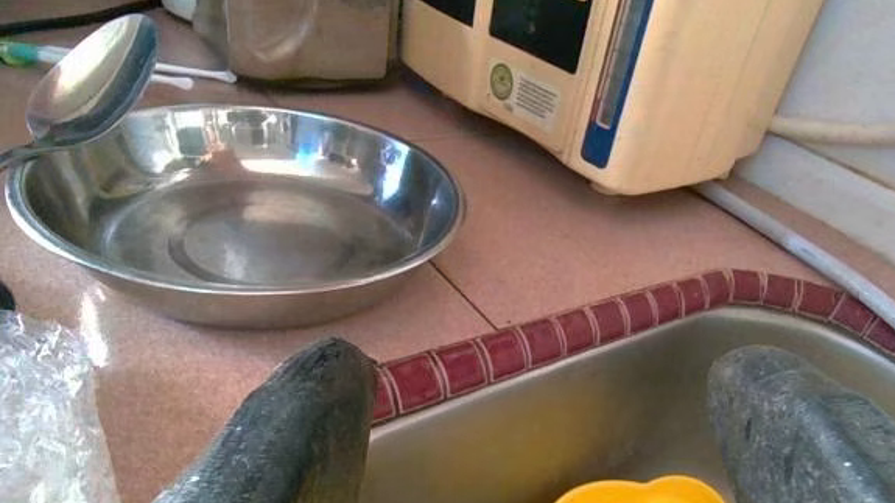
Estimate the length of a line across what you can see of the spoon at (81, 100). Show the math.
True span ≈ 3.1 cm
Edge pixels: (52, 69), (108, 130)
Span in pixels = sqrt((108 - 52)^2 + (130 - 69)^2) = 83 px
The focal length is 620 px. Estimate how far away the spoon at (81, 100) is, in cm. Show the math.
Depth = focal length * true span / span in pixels = 620 * 3.1 / 83 = 23.2 cm
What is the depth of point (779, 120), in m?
0.40
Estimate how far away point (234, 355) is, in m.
0.21
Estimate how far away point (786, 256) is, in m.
0.35
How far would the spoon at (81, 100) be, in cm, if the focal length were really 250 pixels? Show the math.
Depth = focal length * true span / span in pixels = 250 * 3.1 / 83 = 9.3 cm
